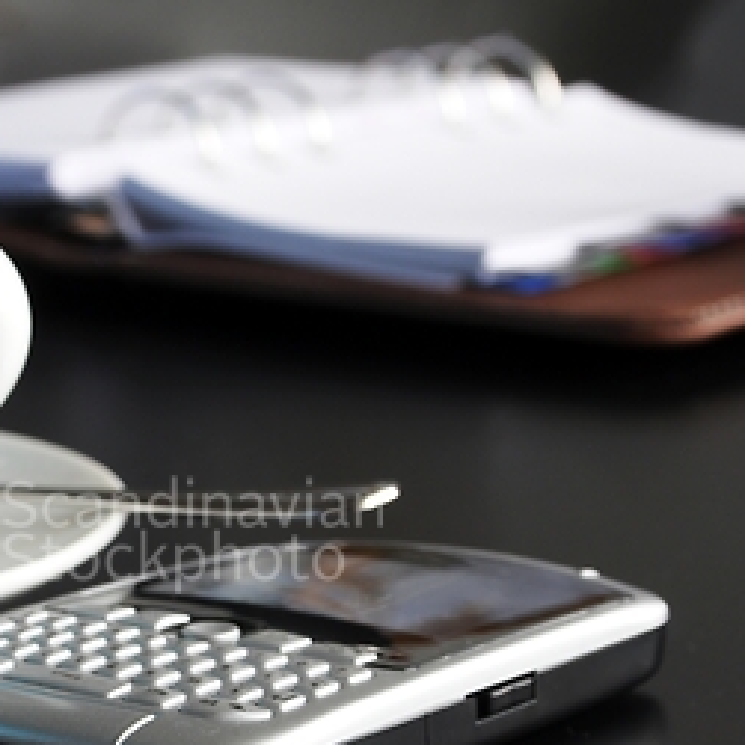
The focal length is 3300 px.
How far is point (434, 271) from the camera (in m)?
0.669
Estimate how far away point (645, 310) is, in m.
0.634
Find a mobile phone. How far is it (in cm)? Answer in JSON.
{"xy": [253, 678], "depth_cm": 38.6}
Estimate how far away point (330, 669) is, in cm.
38.9
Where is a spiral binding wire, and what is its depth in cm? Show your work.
Pixel: (316, 111)
Opposite edges: (102, 135), (547, 63)
Span in the image = sqrt((547 - 102)^2 + (135 - 63)^2) = 451 px
True span: about 11.7 cm
Distance = focal length * true span / span in the image = 3300 * 11.7 / 451 = 85.6 cm
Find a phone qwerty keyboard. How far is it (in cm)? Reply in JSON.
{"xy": [155, 663], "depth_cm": 39.2}
